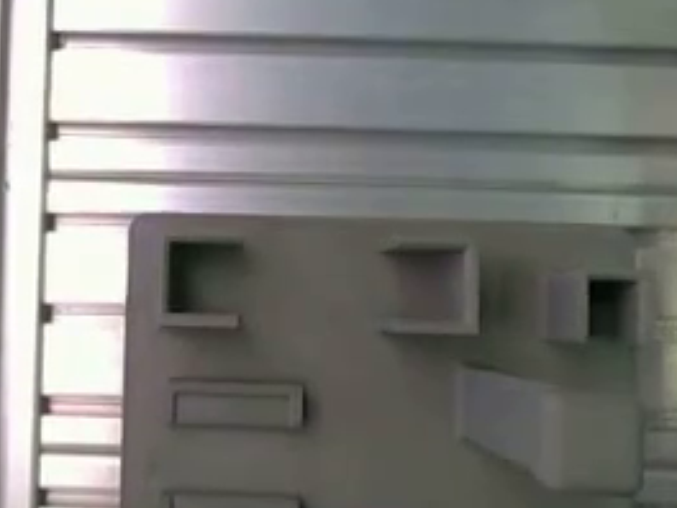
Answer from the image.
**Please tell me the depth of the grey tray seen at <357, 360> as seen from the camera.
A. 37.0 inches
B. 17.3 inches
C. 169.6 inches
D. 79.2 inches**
B.

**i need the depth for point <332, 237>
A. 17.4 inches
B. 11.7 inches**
A.

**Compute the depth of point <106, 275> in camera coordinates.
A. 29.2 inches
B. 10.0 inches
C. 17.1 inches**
C.

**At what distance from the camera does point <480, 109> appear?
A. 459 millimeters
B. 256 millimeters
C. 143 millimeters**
A.

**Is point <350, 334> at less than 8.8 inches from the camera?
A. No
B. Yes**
A.

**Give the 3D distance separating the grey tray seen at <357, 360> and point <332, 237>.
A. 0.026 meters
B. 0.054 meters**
B.

